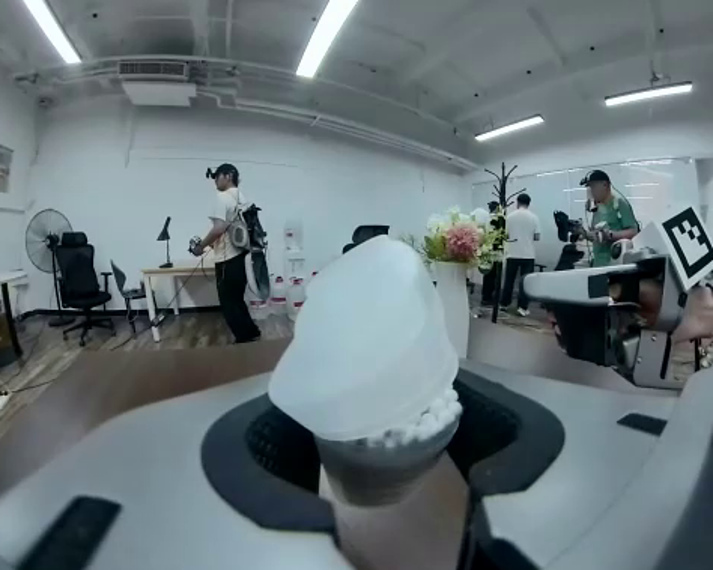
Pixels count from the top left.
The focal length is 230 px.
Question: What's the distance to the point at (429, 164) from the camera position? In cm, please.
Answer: 410.4 centimetres.

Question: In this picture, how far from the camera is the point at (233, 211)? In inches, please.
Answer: 64.1 inches.

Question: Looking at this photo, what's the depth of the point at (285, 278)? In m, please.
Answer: 2.914 metres.

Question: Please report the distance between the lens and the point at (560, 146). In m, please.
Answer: 2.691 metres.

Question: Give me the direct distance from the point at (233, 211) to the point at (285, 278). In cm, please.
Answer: 137.6 centimetres.

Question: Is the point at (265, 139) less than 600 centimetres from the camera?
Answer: Yes.

